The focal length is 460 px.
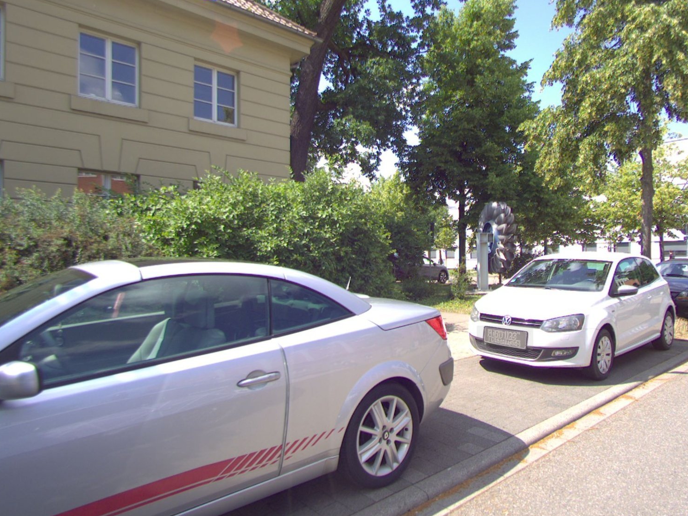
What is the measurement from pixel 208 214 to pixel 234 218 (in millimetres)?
442

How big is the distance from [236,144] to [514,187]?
11.4 metres

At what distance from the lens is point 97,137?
10.8 m

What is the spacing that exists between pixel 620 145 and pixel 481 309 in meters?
5.10

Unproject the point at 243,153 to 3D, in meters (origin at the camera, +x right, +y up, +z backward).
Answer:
(-2.82, 2.83, -13.02)

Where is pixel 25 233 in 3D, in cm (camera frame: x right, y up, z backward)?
(-388, 29, -582)

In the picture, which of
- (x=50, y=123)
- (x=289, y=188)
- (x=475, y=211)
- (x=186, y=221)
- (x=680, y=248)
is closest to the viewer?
(x=186, y=221)

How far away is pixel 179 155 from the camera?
39.1ft

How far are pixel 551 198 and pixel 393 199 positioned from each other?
2240 cm

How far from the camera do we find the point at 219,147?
41.3 feet

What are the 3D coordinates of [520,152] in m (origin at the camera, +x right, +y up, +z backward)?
(7.48, 4.31, -19.04)

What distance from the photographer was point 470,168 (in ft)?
61.4

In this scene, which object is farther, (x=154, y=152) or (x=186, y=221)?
(x=154, y=152)

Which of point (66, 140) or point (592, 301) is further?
point (66, 140)

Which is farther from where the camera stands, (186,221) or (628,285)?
(186,221)

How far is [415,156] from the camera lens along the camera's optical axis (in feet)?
60.5

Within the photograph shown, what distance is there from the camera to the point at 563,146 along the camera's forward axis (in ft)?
31.0

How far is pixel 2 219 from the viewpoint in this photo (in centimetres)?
628

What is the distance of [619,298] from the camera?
551cm

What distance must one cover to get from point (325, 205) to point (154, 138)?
19.1ft

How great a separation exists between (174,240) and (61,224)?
2.35 meters

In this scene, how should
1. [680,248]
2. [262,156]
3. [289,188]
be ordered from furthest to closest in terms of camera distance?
[680,248], [262,156], [289,188]

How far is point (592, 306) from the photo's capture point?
5150 millimetres
